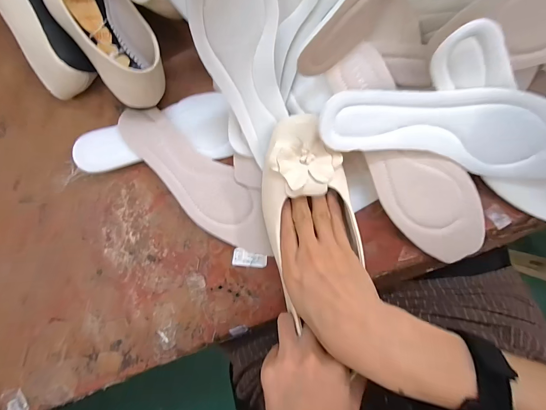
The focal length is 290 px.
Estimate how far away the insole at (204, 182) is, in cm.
34.6
